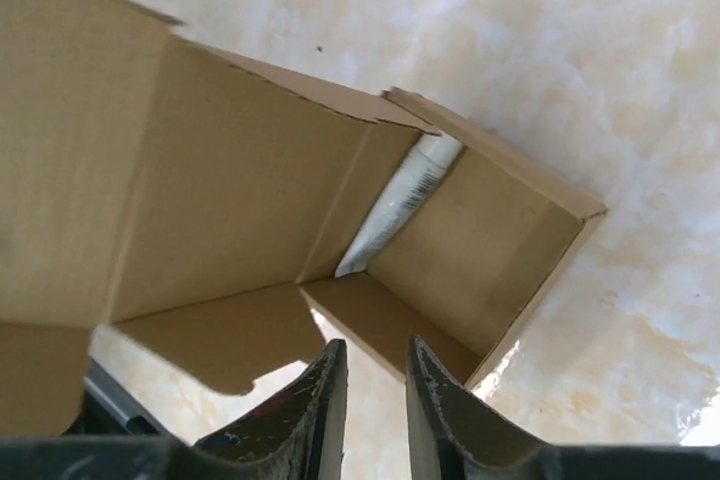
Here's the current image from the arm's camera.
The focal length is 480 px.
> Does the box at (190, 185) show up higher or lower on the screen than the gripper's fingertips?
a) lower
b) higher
b
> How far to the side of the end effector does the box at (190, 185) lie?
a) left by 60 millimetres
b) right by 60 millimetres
a
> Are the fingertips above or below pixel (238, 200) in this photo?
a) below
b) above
a
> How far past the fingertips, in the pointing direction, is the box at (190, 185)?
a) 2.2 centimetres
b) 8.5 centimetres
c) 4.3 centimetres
c
